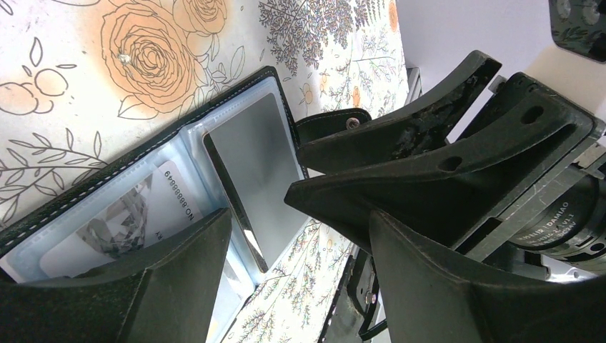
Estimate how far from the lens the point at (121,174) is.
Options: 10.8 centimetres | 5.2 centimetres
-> 10.8 centimetres
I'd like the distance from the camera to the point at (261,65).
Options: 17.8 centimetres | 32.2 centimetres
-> 17.8 centimetres
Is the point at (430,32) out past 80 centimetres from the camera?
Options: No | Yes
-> No
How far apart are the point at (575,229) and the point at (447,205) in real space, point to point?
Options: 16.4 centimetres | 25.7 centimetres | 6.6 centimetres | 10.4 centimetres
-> 6.6 centimetres
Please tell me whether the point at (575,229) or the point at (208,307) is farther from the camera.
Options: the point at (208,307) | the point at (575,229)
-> the point at (575,229)
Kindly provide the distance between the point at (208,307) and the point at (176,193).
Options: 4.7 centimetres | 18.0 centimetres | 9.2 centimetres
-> 4.7 centimetres
